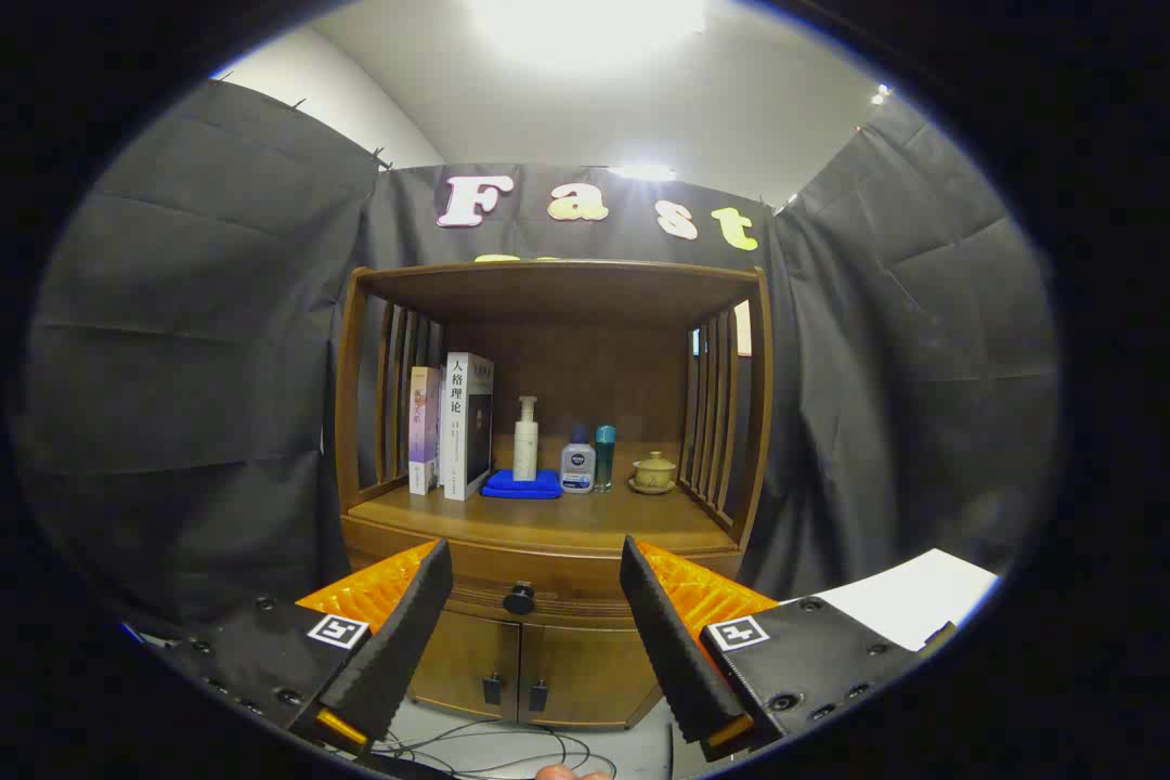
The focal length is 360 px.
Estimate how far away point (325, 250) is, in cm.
97.4
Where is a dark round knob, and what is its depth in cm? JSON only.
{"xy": [520, 597], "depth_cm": 34.8}
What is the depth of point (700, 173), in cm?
136.2
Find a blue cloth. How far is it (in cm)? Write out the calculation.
Position in the image: (501, 489)
Edge pixels: (486, 483), (559, 485)
Apparent size = √((559 − 486)² + (485 − 483)²) = 73 px
True size ≈ 12.5 cm
Distance from the camera = focal length × true size ÷ apparent size = 360 × 12.5 ÷ 73 = 61.6 cm
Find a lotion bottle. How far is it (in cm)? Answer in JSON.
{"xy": [524, 429], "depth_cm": 64.2}
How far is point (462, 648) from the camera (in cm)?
39.1
